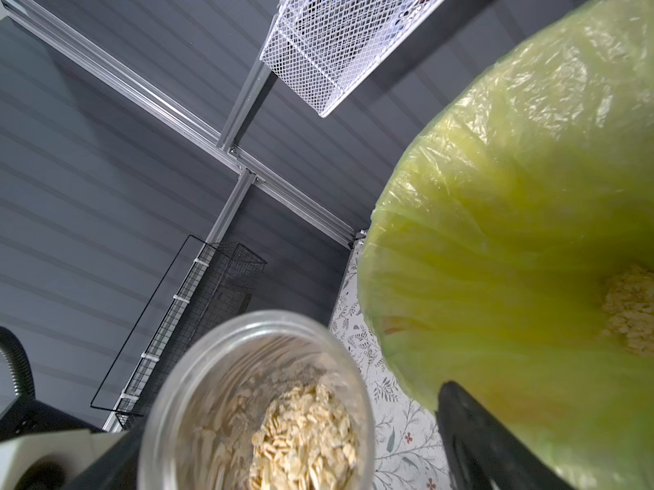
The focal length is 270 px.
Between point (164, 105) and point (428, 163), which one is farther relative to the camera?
point (164, 105)

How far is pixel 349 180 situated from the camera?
681mm

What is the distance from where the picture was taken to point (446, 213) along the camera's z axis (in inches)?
9.90

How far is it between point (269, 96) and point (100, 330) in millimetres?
549

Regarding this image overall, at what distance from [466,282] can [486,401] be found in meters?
0.11

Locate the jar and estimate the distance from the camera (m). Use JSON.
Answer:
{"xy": [196, 381], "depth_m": 0.068}

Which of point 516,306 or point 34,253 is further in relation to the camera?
point 34,253

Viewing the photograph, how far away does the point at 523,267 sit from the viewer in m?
0.28

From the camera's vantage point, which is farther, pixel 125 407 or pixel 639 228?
pixel 125 407

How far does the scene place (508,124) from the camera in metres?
0.23

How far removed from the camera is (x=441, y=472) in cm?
38.7

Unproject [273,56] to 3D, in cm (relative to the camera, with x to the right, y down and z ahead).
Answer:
(-6.3, -20.8, 32.1)

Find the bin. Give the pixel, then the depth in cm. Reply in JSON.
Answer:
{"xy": [536, 212], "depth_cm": 25.6}

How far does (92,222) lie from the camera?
560 mm

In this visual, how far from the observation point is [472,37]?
0.35 meters

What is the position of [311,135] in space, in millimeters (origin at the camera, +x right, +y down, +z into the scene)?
(-34, -222, 592)

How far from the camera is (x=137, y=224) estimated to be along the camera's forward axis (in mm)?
603

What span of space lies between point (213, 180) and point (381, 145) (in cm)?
43.3

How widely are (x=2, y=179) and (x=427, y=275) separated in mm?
753
